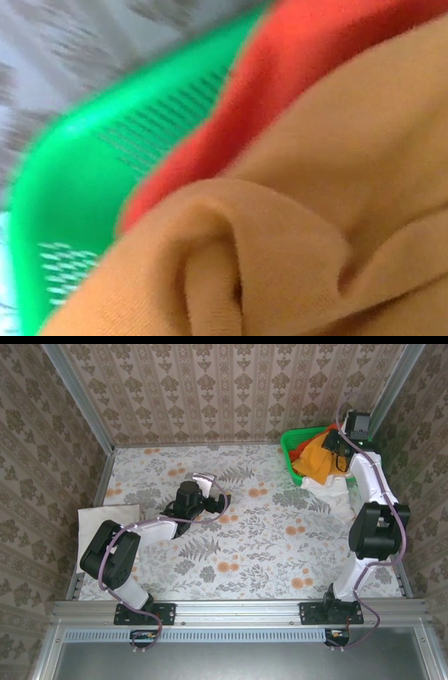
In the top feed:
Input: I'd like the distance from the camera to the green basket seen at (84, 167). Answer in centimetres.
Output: It's 32.1 centimetres away.
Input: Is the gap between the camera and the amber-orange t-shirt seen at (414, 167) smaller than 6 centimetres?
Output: no
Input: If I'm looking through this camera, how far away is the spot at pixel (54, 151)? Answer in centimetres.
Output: Somewhere near 30.7 centimetres.
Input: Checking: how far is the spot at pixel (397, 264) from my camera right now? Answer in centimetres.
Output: Roughly 11.6 centimetres from the viewpoint.
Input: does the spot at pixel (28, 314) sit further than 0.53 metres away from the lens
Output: no
